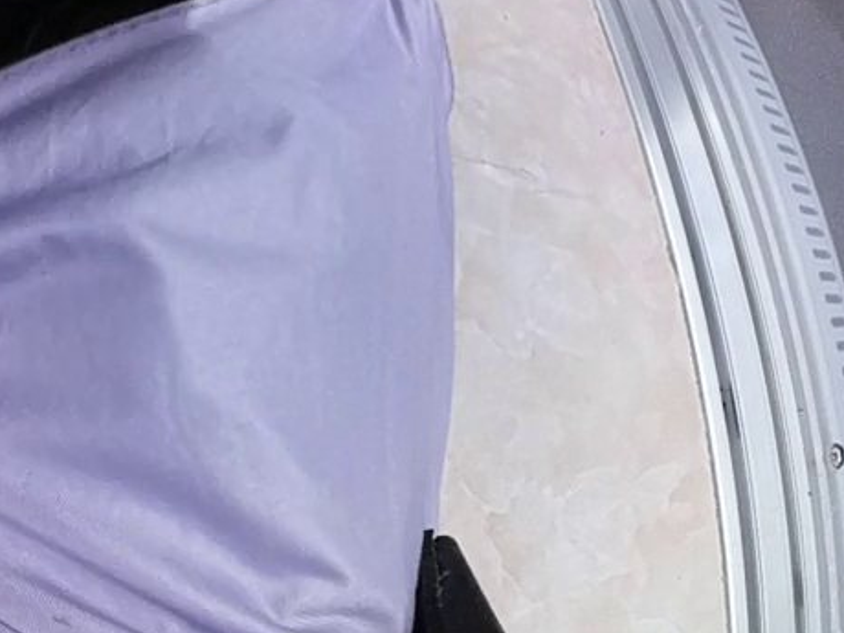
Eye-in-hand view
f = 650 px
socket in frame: No
